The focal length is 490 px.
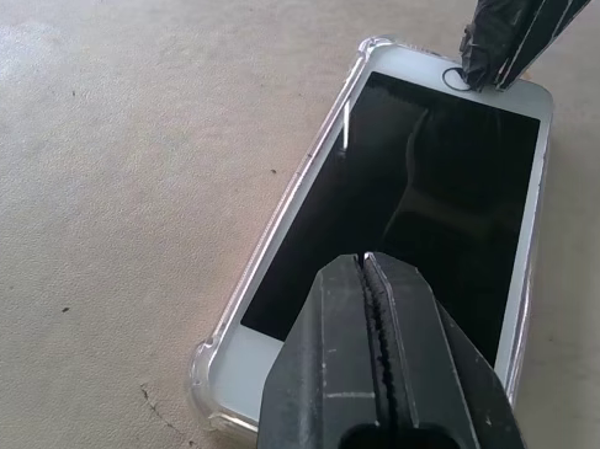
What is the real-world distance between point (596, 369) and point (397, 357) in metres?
0.071

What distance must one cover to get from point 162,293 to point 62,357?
2.3cm

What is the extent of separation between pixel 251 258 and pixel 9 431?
57mm

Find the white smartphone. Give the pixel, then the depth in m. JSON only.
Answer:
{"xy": [415, 218], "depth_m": 0.119}

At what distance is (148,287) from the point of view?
108 mm

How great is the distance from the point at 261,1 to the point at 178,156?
0.073m

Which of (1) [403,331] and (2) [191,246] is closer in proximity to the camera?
(1) [403,331]

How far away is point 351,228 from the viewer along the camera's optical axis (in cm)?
11.7

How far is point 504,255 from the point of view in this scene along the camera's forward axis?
0.380 ft

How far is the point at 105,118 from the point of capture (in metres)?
0.132

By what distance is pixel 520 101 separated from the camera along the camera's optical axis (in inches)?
5.68

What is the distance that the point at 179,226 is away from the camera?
117 mm

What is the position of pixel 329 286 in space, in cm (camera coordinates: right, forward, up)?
(0.5, 8.8, -1.1)

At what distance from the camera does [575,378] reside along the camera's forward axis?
10.3 cm

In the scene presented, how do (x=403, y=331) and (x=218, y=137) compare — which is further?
(x=218, y=137)

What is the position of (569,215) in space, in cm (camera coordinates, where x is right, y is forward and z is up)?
(7.2, 12.7, 0.2)

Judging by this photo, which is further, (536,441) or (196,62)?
(196,62)

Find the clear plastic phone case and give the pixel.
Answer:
(207, 378)

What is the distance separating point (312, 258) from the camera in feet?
0.365
